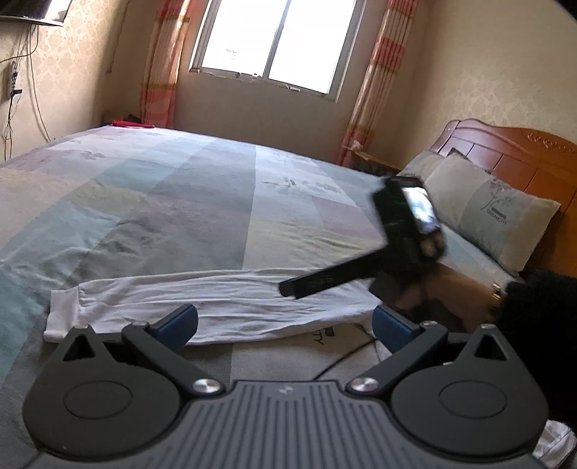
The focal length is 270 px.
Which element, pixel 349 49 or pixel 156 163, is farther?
pixel 349 49

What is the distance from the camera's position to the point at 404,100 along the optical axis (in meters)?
2.203

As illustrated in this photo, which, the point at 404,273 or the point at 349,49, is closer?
the point at 404,273

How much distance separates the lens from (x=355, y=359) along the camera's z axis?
30.1cm

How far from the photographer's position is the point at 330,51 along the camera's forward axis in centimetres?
210.3

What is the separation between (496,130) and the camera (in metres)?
1.107

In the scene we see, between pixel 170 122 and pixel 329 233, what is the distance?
2.164m

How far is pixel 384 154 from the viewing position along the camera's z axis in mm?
2448

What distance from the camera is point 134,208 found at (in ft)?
1.521

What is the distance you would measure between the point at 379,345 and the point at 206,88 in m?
2.513

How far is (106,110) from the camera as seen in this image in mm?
1813

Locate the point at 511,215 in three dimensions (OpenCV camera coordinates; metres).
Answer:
(0.862, -0.102, 0.748)

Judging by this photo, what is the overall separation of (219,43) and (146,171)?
2.175 meters

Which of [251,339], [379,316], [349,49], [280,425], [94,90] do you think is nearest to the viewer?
[280,425]

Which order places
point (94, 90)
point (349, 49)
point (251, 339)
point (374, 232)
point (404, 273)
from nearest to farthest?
point (404, 273) < point (251, 339) < point (374, 232) < point (94, 90) < point (349, 49)

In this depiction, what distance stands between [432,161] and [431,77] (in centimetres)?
115.1

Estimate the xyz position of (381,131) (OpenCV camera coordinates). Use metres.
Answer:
(0.939, -1.080, 2.356)

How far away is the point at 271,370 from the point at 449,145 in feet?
6.004

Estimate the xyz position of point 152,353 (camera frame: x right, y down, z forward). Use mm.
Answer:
(-42, 35, 72)

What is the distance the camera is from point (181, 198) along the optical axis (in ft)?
1.818

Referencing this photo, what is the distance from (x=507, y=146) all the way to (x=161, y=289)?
1.634 m

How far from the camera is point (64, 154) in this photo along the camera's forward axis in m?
0.630

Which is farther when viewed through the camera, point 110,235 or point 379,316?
point 110,235
